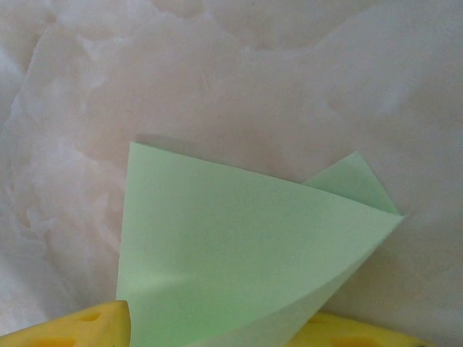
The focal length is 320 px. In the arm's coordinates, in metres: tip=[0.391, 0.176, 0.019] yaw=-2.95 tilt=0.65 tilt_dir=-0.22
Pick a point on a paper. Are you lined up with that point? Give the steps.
Paper: pixel (229, 258)
Going straight down, the gripper lands at: (210, 314)
Offset right in the picture ≈ 0.005 m
Offset up in the picture ≈ 0.018 m
Picture right, in the arm's axes = (cos(yaw), sin(yaw)) = (cos(-2.95), sin(-2.95)) = (-0.982, -0.190)
Picture up, in the arm's axes = (-sin(yaw), cos(yaw)) = (0.190, -0.982)
Move = offset right × picture right + offset up × picture up = 0.005 × (-0.982, -0.190) + 0.018 × (0.190, -0.982) = (-0.001, -0.019) m
Target = tip + move = (0.391, 0.176) + (-0.001, -0.019) = (0.390, 0.157) m
Length of the move = √((-0.001)² + (-0.019)²) = 0.019 m
Lined up (within 0.02 m)? 0.019 < 0.02, so yes
